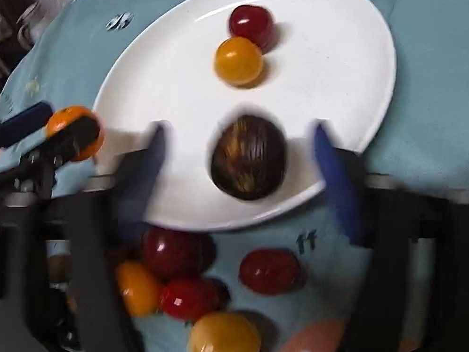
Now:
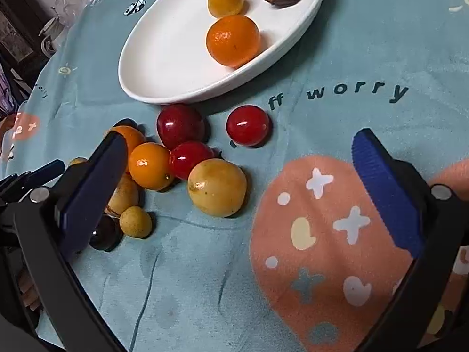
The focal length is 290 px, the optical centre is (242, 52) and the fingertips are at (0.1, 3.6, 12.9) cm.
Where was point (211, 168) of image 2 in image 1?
[219, 342]
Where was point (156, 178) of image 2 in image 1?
[144, 310]
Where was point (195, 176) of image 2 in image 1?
[200, 342]
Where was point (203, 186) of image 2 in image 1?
out of view
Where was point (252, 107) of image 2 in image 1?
[275, 252]
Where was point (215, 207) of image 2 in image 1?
out of view
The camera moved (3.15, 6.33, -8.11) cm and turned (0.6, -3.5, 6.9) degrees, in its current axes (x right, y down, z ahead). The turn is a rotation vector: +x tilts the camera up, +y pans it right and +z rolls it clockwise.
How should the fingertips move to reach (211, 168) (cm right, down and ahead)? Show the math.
In image 1: (219, 342)
Lens distortion: too large to triangulate
Depth ~ 16.3 cm
Right of the camera ~ -1.8 cm
Down from the camera ~ 6.9 cm
From the fingertips = (right, down, depth) - fingertips = (-1.8, 6.9, 16.3) - (0.1, 3.6, 12.9) = (-1.9, 3.3, 3.4) cm
Would closing now pinch that exact spot? no
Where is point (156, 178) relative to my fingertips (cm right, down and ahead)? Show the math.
In image 1: (144, 310)
Lens distortion: too large to triangulate
Depth ~ 19.2 cm
Right of the camera ~ -6.3 cm
Down from the camera ~ 9.2 cm
From the fingertips = (right, down, depth) - fingertips = (-6.3, 9.2, 19.2) - (0.1, 3.6, 12.9) = (-6.4, 5.6, 6.3) cm
Would closing now pinch that exact spot? no
